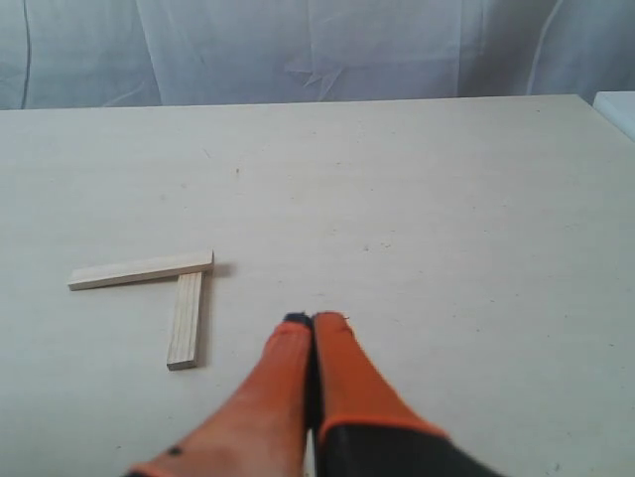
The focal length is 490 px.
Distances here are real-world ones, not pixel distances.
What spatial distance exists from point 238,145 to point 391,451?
1.755 feet

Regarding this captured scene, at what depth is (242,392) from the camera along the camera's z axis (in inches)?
3.16

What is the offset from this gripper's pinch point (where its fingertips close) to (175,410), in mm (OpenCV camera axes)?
(-85, 85, 180)

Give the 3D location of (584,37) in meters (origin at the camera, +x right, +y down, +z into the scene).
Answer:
(0.401, -0.271, 0.737)

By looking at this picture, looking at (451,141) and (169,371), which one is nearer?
(169,371)

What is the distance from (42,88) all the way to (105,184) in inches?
16.15

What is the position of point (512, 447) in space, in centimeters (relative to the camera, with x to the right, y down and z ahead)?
(11.0, 12.8, 27.7)

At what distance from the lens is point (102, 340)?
0.34 m

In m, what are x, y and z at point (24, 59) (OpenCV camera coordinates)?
(-0.460, -0.251, 0.778)

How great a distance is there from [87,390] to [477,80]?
69.3cm

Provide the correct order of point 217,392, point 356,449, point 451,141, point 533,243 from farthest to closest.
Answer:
point 451,141, point 533,243, point 217,392, point 356,449

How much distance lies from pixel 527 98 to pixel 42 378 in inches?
24.90

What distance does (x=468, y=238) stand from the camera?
1.402 feet

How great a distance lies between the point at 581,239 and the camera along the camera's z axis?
1.382 ft

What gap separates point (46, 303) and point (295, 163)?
0.905 feet

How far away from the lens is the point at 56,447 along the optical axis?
0.28 meters

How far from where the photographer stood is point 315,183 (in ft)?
1.66

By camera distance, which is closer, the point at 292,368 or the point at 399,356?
the point at 292,368

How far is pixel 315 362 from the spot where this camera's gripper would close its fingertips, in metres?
0.02

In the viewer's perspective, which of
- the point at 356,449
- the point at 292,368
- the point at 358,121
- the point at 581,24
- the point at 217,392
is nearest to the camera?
the point at 356,449

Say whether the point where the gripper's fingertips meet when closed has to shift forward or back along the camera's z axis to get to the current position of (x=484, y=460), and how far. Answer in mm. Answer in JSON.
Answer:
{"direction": "forward", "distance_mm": 151}

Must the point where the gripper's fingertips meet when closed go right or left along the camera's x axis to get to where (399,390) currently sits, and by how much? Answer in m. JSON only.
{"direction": "right", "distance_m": 0.052}

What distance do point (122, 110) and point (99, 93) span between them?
0.18 m

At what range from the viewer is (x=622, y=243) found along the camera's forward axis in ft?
1.36

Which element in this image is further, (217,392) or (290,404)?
(217,392)

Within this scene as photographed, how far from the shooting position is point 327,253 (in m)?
0.41

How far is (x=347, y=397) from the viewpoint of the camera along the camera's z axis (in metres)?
0.08
